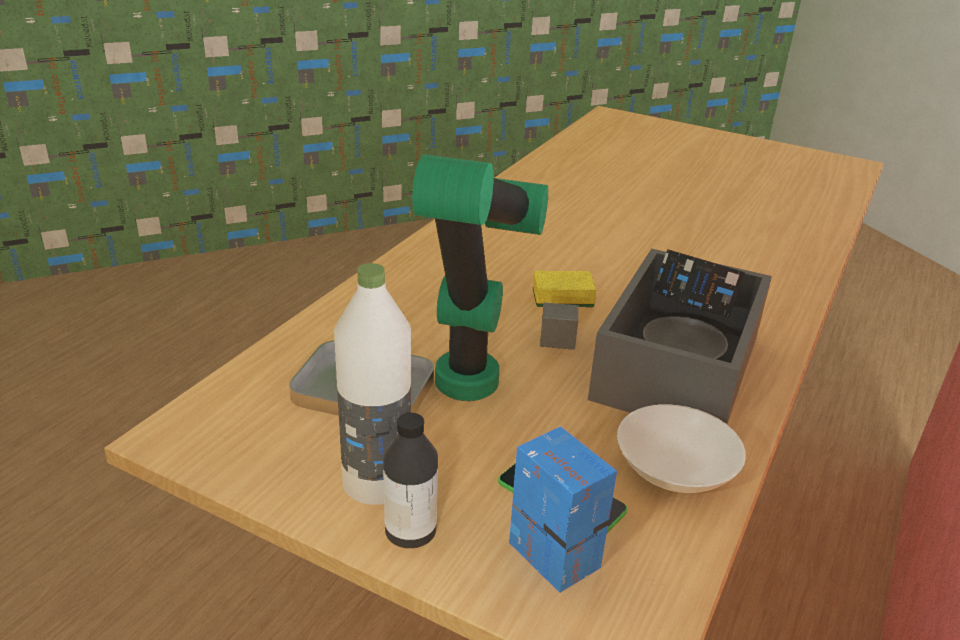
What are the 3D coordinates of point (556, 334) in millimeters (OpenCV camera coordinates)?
(123, 23, 1378)

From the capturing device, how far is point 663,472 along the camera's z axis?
1141mm

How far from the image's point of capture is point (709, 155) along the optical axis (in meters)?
2.181

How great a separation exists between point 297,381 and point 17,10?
2259mm

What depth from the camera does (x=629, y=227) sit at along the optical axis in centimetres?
179.6

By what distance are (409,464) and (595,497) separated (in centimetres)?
20.7

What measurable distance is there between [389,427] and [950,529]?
45.74 inches

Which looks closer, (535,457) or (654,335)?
(535,457)

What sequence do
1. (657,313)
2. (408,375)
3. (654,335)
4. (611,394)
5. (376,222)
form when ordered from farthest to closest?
1. (376,222)
2. (657,313)
3. (654,335)
4. (611,394)
5. (408,375)

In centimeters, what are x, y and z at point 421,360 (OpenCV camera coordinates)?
(-9.0, 6.2, 131.3)

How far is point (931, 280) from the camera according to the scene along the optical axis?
3550 millimetres

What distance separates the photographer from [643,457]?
3.818 ft

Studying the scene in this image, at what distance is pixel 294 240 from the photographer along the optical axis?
142.12 inches

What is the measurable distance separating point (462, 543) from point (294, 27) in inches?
104.00

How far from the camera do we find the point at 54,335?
292.8cm

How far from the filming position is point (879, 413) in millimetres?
2753

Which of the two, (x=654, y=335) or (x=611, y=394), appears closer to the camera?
(x=611, y=394)
